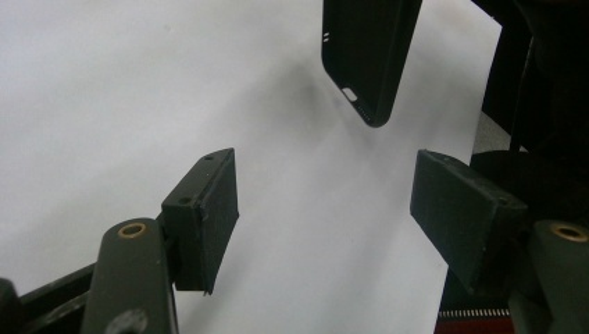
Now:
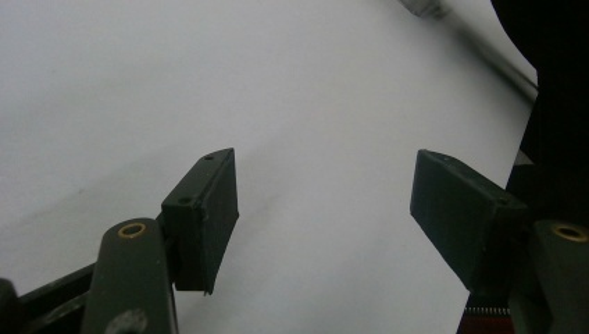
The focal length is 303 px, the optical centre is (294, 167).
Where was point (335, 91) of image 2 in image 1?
[267, 121]
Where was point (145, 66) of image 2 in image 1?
[17, 143]
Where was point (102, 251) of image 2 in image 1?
on the gripper
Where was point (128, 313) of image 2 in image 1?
on the gripper
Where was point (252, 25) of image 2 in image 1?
[158, 60]
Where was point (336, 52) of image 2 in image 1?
[265, 72]
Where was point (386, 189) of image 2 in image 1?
[335, 228]
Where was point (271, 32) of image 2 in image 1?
[184, 64]
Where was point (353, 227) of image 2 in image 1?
[300, 285]
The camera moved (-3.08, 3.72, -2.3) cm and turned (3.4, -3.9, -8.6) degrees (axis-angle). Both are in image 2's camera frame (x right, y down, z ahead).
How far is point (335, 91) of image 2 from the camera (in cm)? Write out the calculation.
Match in image 1: (267, 121)
Lens distortion: small
Without the rotation = (267, 121) rotated by (-3.4, 3.9, 8.6) degrees = (294, 137)
Parallax in y = 137 - 91 = 46 px
Pixels from centre = 137 - 167 = -30 px
Depth = (focal length × move down - pixels from centre × move ahead) / parallax = (303 × 3.72 - (-30) × (-2.3)) / 46 = (1127.16 - 69) / 46 = 1058.16 / 46 = 23.0 cm
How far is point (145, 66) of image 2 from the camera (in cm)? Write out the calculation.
Match in image 1: (17, 143)
Lens distortion: small
Without the rotation = (17, 143) rotated by (-3.4, 3.9, 8.6) degrees = (59, 125)
Parallax in x = 59 - 145 = -86 px
Pixels from centre = 59 - 294 = -235 px
Depth = (focal length × move right - pixels from centre × move ahead) / parallax = (303 × (-3.08) - (-235) × (-2.3)) / (-86) = (-933.24 - 540.5) / (-86) = -1473.74 / (-86) = 17.1 cm
